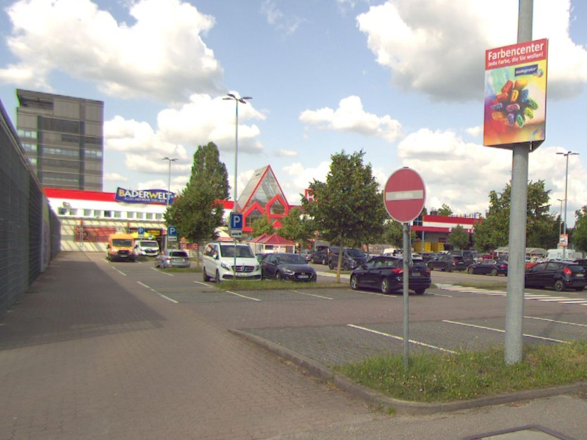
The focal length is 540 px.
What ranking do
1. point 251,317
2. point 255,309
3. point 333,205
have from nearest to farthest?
point 251,317 → point 255,309 → point 333,205

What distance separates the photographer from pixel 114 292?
1870 cm

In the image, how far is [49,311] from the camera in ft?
42.7

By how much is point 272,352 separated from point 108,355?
2218mm

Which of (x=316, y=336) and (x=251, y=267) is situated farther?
(x=251, y=267)

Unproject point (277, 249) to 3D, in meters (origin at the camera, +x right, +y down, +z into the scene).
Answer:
(-1.09, 2.24, 43.62)

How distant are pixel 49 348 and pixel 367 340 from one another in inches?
185

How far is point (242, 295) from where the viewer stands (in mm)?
17954

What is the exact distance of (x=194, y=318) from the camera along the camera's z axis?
11937 millimetres

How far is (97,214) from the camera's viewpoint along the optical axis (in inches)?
3385

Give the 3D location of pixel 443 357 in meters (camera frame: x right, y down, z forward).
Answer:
(1.93, 1.70, 6.68)

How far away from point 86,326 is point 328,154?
15.9m

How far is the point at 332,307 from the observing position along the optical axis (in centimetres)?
1416

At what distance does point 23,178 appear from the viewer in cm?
2112

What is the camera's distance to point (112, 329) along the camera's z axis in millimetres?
10216

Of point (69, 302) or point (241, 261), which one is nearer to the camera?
point (69, 302)

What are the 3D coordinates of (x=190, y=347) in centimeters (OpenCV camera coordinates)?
(-150, 184, 836)

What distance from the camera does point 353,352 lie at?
7.80m

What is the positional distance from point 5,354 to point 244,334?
3337mm

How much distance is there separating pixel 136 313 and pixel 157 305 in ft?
6.00

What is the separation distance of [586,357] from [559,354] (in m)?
0.35

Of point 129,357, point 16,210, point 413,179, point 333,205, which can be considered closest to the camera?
point 413,179

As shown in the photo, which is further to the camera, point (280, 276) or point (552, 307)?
point (280, 276)
